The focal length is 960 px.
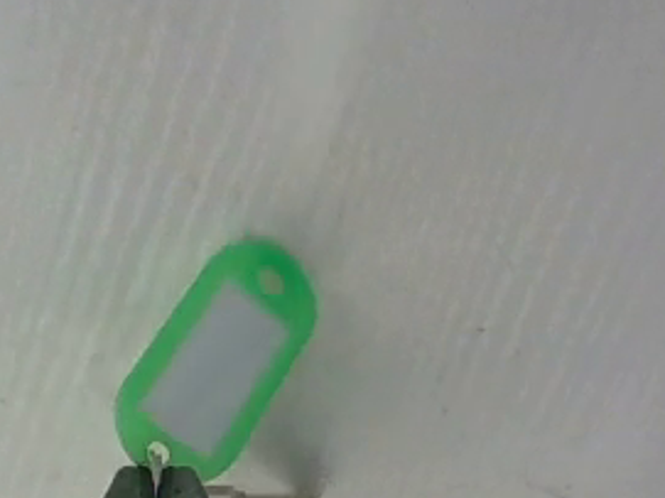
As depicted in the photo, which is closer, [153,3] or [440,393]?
[153,3]

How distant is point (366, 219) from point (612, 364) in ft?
0.184

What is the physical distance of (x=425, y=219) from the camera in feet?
0.580

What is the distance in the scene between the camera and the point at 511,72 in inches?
6.76

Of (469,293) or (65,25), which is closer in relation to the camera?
(65,25)

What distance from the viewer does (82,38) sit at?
0.159m

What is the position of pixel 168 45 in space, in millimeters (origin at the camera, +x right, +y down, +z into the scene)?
(-27, -33, 161)

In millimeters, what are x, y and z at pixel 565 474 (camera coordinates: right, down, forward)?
(46, 45, 196)

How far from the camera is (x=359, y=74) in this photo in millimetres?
168

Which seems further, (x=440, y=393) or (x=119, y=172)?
(x=440, y=393)

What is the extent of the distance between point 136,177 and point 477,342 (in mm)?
70

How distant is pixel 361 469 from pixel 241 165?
0.065 metres

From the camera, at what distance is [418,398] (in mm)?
187

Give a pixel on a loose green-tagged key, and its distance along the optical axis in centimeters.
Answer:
(222, 349), 16.3 centimeters

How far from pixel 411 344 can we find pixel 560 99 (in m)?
0.049

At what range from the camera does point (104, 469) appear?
0.181m

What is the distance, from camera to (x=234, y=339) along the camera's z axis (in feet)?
0.541

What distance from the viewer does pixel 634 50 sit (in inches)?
6.84
